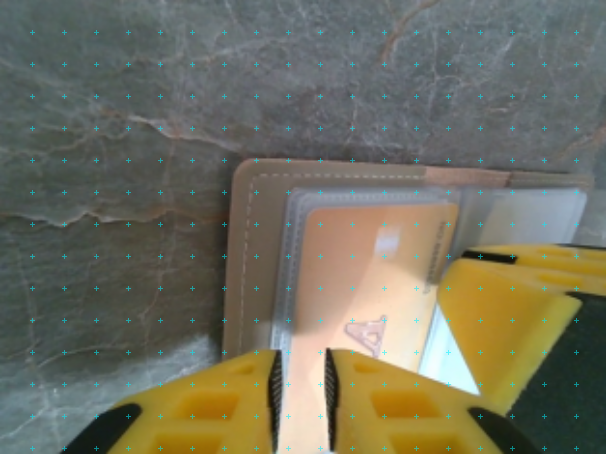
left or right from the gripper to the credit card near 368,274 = right
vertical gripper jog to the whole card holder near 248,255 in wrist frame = up by 1 inch
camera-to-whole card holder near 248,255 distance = 4 inches
